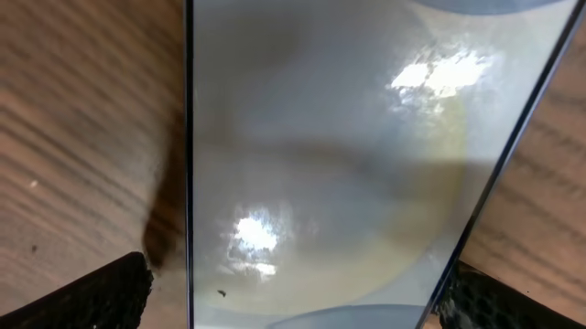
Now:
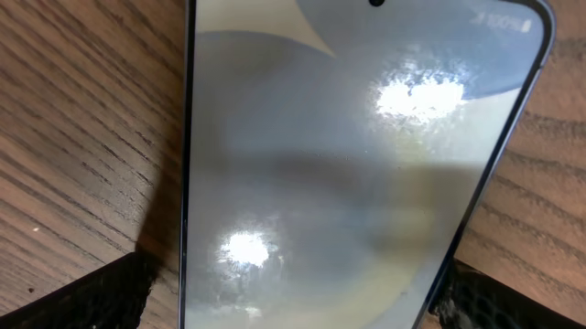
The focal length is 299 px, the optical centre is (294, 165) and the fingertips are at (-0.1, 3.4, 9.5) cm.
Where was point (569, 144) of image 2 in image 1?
out of view
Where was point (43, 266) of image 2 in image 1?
[45, 223]
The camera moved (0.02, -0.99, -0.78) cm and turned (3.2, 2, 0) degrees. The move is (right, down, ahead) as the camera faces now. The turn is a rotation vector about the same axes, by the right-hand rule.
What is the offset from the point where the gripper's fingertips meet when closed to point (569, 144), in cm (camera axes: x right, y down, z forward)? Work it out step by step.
Same point in image 1: out of view, so can't triangulate
Estimated depth: about 8.0 cm
Right of the camera = (x - centre x) * depth / focal length = (569 - 294) * 8.0 / 299 = 7.4 cm
Down from the camera = (y - centre y) * depth / focal length = (144 - 165) * 8.0 / 299 = -0.6 cm
Offset = (right, down, depth) - fingertips = (7.4, -0.6, 8.0) - (-0.1, 3.4, 9.5) = (7.5, -4.0, -1.5) cm
Between the fingers? no
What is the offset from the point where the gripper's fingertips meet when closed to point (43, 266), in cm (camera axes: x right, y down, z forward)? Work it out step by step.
Same point in image 1: (45, 223)
Lens distortion: small
With the camera's turn undone = (45, 223) rotated by (-3.2, -2, 0) degrees = (23, 243)
Parallax in y = 243 - 266 = -23 px
Pixels from centre = 243 - 165 = 78 px
Depth = (focal length * move down - pixels from centre * move ahead) / parallax = (299 * (-0.99) - 78 * (-0.78)) / (-23) = (-296.01 - (-60.84)) / (-23) = -235.17 / (-23) = 10.2 cm
Right of the camera = (x - centre x) * depth / focal length = (43 - 294) * 10.2 / 299 = -8.6 cm
Down from the camera = (y - centre y) * depth / focal length = (266 - 165) * 10.2 / 299 = 3.4 cm
Offset = (right, down, depth) - fingertips = (-8.6, 3.4, 10.2) - (-0.1, 3.4, 9.5) = (-8.5, 0.0, 0.7) cm
Between the fingers? no
